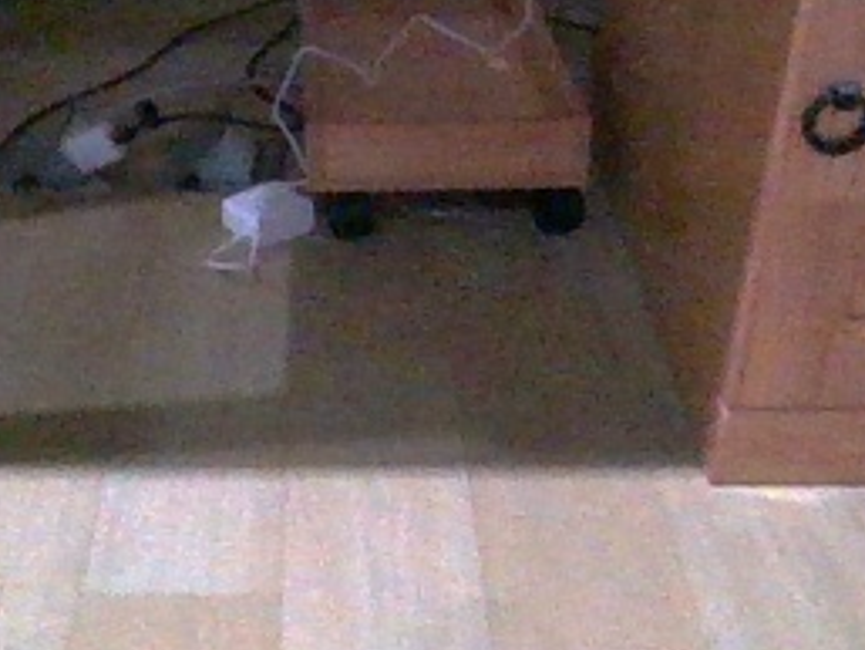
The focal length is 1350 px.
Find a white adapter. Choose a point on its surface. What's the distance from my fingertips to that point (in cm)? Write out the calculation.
Where the fingertips would meet: pixel (422, 563), depth ≈ 10.0 cm
White adapter: pixel (267, 213), depth ≈ 122.9 cm
Forward = object depth − fingertip depth = 122.9 − 10.0 = 112.9 cm
Right of the fingertips ≈ -5.3 cm
Down from the fingertips ≈ -6.6 cm
Total distance = √(forward² + right² + down²) = √(112.9² + (-5.3)² + (-6.6)²) = 113.2 cm
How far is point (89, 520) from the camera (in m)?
0.909
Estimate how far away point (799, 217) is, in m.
0.824
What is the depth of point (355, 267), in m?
1.187
